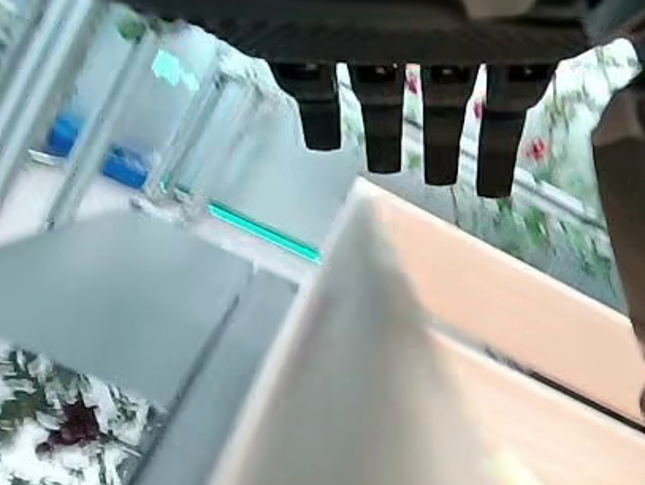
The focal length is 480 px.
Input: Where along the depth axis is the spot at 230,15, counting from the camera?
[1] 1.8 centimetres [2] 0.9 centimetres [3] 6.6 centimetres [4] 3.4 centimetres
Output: 3
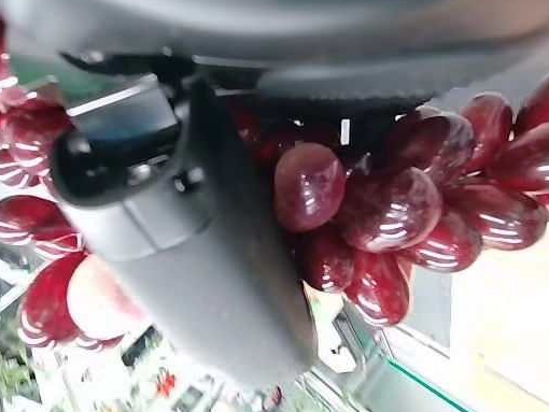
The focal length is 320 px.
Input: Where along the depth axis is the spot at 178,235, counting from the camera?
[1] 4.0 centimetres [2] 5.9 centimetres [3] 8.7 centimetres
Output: 2
